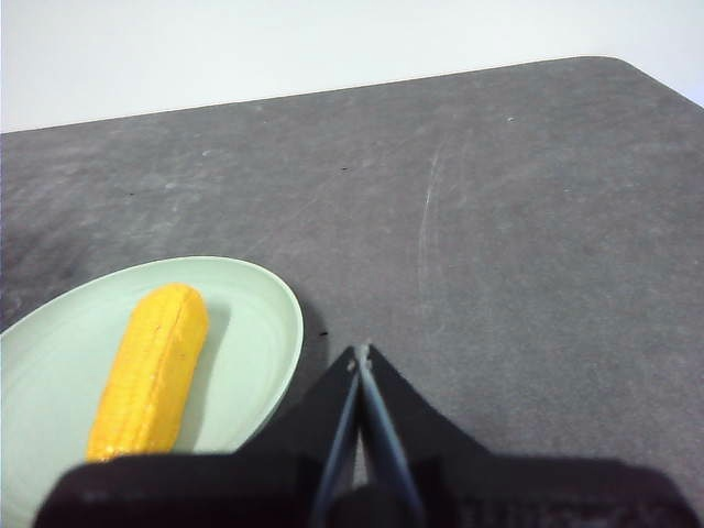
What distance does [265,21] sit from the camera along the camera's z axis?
691 millimetres

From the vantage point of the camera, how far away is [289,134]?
1.987 feet

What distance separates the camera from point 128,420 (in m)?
0.225

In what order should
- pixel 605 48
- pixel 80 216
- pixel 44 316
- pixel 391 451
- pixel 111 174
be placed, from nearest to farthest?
pixel 391 451, pixel 44 316, pixel 80 216, pixel 111 174, pixel 605 48

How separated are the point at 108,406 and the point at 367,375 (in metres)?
0.176

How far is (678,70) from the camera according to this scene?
2.357ft

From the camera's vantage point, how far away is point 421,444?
0.082m

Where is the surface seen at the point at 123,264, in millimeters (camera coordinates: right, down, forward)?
(-194, 2, 408)

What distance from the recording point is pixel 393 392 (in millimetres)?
101

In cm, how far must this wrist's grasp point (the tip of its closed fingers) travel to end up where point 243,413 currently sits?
15.2

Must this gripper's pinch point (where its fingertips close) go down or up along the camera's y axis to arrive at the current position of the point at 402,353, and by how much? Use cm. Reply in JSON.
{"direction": "down", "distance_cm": 2.7}

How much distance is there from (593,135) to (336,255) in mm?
296

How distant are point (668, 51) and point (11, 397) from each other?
85.1 cm

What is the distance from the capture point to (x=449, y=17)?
0.686 metres

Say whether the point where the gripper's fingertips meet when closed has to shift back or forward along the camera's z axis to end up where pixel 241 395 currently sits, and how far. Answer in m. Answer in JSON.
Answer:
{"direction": "forward", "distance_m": 0.138}

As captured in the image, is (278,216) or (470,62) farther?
(470,62)

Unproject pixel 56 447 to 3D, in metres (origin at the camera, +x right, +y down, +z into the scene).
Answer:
(-0.159, 0.096, 0.259)

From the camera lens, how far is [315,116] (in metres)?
0.653

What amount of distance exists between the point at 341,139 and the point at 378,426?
50.9 cm

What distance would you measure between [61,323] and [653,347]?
1.178 feet

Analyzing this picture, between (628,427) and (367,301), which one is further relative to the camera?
(367,301)

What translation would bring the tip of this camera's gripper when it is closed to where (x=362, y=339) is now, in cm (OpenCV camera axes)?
(0.1, 2.1, 16.6)

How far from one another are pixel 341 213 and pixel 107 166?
1.114ft

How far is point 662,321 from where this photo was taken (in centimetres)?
28.0

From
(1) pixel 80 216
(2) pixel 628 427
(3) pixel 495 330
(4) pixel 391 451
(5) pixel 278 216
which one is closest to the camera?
(4) pixel 391 451

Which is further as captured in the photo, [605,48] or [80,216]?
[605,48]

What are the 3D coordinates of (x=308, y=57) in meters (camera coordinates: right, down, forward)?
(-0.076, -0.296, 0.719)
